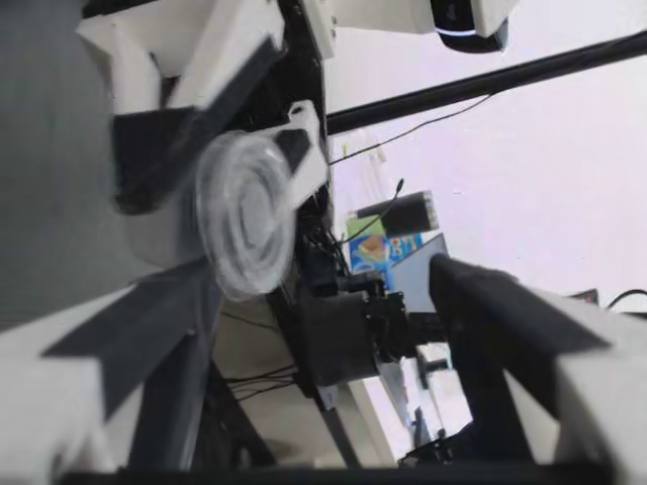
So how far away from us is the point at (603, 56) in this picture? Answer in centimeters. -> 78.3 cm
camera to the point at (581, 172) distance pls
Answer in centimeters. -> 151.6 cm
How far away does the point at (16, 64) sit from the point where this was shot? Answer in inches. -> 12.6 in
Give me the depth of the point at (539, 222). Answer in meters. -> 1.565 m
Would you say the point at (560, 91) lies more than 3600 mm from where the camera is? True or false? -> False
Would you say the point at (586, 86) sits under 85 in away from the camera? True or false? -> True
